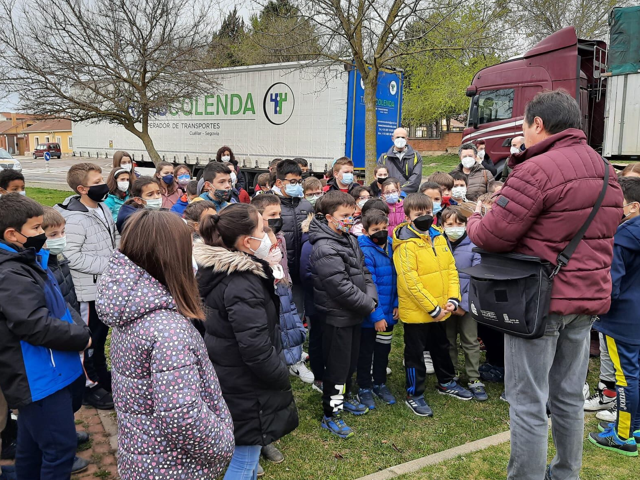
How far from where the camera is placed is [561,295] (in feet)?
9.14

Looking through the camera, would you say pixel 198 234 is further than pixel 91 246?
No

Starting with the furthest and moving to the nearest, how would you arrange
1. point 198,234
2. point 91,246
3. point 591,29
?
1. point 591,29
2. point 91,246
3. point 198,234

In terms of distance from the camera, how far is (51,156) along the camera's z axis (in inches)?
2197

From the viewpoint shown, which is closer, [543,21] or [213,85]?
[213,85]

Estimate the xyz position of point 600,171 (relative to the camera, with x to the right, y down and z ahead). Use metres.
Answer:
(1.48, -0.36, 2.80)

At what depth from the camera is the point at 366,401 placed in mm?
4549

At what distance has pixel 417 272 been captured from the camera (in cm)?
442

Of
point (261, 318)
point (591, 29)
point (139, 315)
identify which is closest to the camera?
point (139, 315)

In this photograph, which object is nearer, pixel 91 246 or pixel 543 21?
pixel 91 246

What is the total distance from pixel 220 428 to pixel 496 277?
1.67 m

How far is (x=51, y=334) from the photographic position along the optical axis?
2.70 meters

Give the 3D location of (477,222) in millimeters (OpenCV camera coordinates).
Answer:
(895, -101, 2988)

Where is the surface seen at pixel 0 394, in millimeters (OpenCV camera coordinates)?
(-2089, 1008, 3324)

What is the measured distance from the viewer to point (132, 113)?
17.6 meters

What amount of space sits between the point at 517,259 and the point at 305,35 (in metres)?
10.9

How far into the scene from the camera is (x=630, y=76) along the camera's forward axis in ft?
34.5

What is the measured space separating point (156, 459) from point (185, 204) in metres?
3.64

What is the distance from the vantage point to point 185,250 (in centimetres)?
214

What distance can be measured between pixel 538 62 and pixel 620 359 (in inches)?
406

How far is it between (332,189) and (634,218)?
11.7ft

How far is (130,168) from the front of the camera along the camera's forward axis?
6.11 meters

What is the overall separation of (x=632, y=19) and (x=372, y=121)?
5387mm
